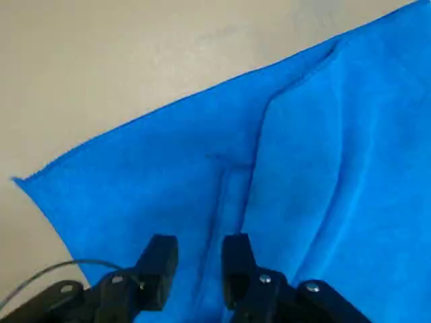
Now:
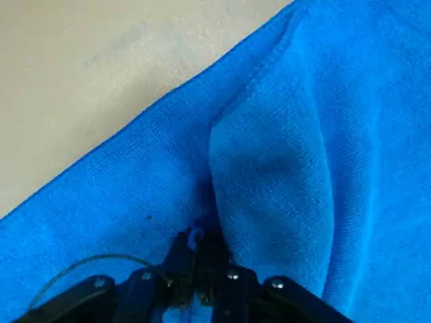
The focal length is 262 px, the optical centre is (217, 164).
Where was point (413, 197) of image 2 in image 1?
[388, 184]
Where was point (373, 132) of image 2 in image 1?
[371, 131]
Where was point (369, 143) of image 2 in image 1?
[367, 138]
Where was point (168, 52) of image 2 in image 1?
[252, 46]
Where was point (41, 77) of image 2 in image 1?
[165, 41]
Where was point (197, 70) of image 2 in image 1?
[268, 62]
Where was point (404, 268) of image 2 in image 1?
[372, 236]
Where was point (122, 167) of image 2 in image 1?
[201, 115]
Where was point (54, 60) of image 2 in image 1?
[177, 32]
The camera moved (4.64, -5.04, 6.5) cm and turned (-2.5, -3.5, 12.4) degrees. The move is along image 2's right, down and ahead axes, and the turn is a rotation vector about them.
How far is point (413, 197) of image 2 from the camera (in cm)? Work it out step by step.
Same point in image 1: (388, 184)
Lens distortion: small
Corrected for the turn = (388, 184) rotated by (2.5, 3.5, -12.4) degrees = (411, 133)
Shift in y = 133 - 197 = -64 px
Pixels from centre = 133 - 164 = -31 px
Depth = (focal length * move down - pixels from centre * move ahead) / shift = (262 * (-5.04) - (-31) * 6.5) / (-64) = (-1320.48 - (-201.5)) / (-64) = -1118.98 / (-64) = 17.5 cm
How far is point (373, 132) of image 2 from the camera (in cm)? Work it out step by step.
Same point in image 1: (371, 131)
Lens distortion: small
Corrected for the turn = (371, 131) rotated by (2.5, 3.5, -12.4) degrees = (382, 82)
Shift in y = 82 - 132 = -50 px
Pixels from centre = 82 - 164 = -82 px
Depth = (focal length * move down - pixels from centre * move ahead) / shift = (262 * (-5.04) - (-82) * 6.5) / (-50) = (-1320.48 - (-533)) / (-50) = -787.48 / (-50) = 15.7 cm
